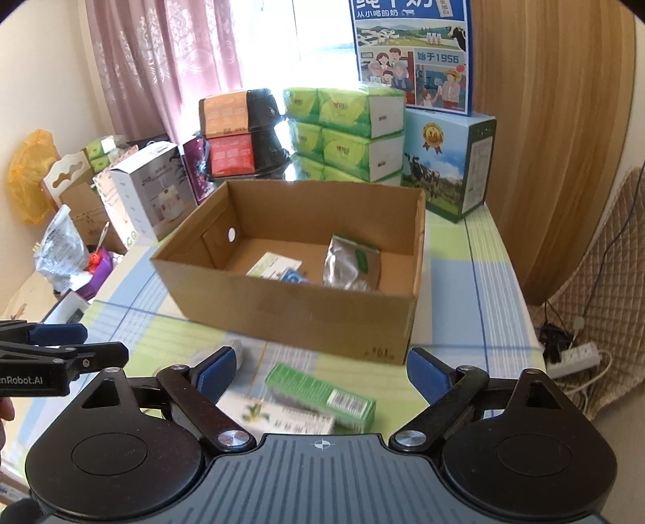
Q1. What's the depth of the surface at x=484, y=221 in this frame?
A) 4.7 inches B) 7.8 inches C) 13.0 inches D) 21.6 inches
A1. D

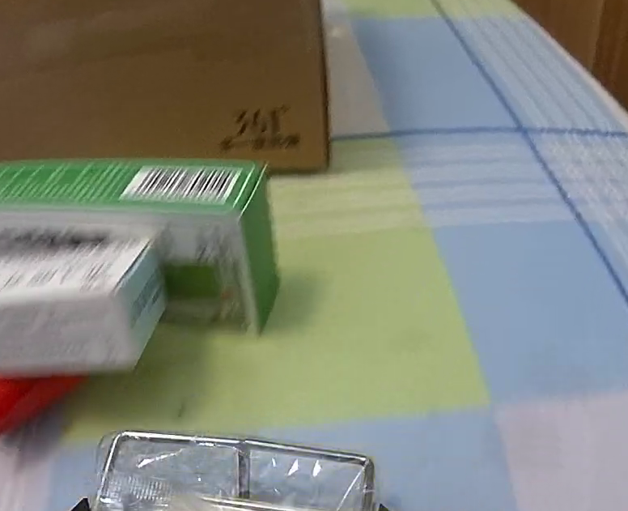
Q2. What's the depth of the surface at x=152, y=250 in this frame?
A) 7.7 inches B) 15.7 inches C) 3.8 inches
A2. A

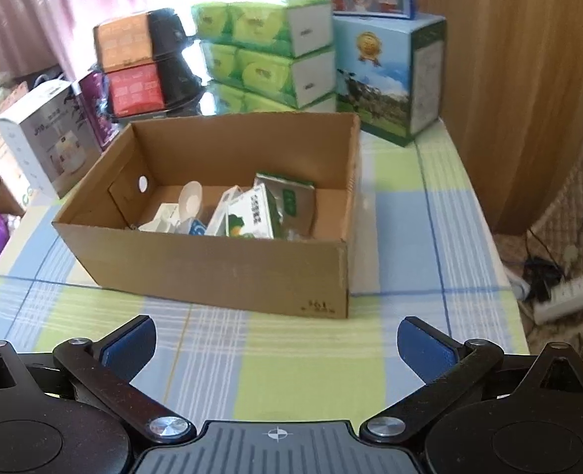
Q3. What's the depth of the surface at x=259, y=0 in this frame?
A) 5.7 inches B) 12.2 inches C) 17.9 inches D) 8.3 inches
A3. C

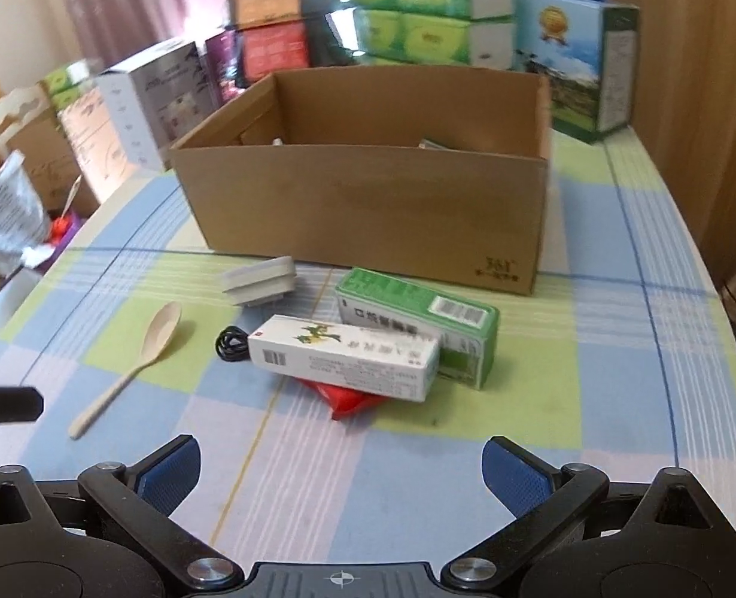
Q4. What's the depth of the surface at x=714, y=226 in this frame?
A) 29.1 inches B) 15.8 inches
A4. A

